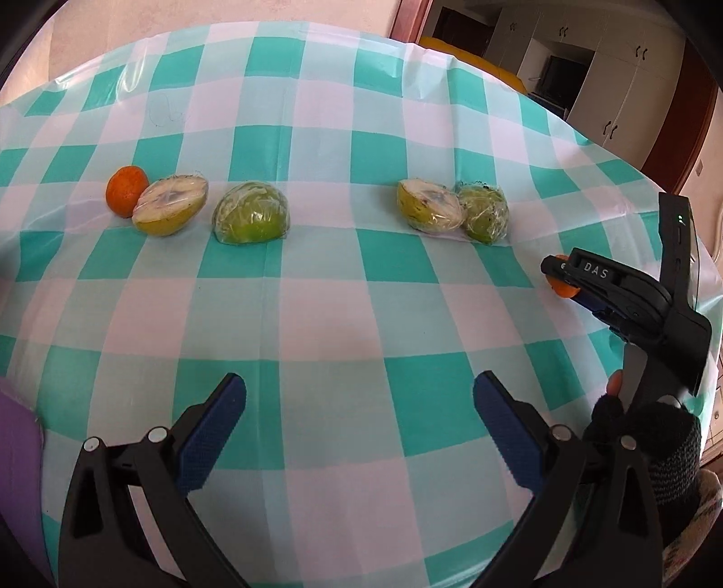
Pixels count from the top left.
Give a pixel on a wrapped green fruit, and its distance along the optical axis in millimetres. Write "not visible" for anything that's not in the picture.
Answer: column 485, row 215, 234 millimeters
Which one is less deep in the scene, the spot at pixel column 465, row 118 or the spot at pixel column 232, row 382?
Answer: spot at pixel column 232, row 382
